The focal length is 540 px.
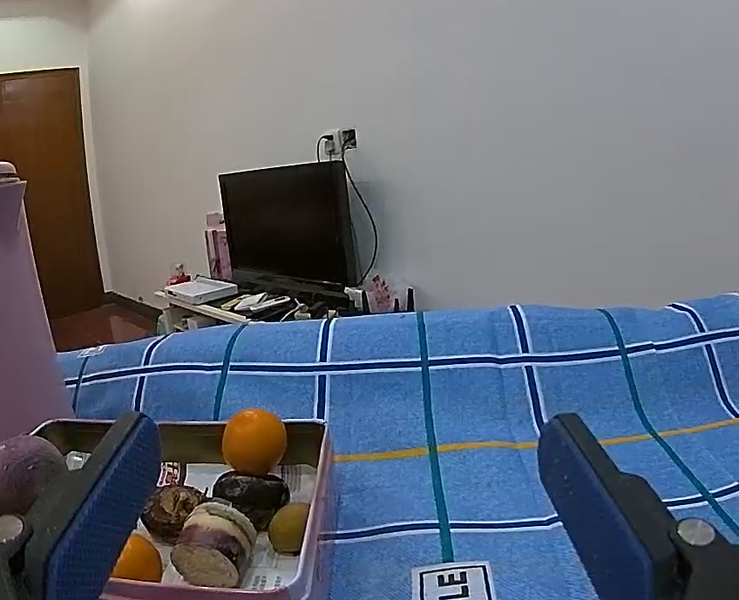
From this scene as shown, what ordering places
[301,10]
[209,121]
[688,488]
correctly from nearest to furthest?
1. [688,488]
2. [301,10]
3. [209,121]

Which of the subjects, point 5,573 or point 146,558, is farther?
point 146,558

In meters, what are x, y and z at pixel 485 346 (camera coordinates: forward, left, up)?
(0.410, -0.090, -0.036)

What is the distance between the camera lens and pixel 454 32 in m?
1.500

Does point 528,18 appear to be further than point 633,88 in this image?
Yes

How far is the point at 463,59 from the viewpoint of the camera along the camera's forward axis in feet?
4.954

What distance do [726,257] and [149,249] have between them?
3314 millimetres

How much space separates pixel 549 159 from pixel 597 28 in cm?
40.0

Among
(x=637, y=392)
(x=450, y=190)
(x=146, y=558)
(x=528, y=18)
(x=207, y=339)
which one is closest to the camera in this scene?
(x=146, y=558)

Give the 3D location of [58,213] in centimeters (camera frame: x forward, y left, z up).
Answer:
(384.9, 255.8, 68.8)

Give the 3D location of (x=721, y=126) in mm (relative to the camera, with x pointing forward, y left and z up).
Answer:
(1049, -862, 406)

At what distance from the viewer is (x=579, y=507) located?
0.319 feet

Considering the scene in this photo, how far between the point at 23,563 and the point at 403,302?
1.646 metres

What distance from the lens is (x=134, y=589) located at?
0.573 ft

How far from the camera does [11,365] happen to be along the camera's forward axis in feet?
1.025

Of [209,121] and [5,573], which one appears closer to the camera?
[5,573]

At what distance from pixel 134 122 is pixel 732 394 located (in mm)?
3687

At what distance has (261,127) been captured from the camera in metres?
2.269

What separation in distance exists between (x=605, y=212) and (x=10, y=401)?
1.387 meters

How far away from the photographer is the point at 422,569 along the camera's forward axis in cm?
24.0

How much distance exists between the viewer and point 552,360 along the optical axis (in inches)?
15.49

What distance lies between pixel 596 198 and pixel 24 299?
4.448 ft

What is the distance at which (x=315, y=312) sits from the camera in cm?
184.3
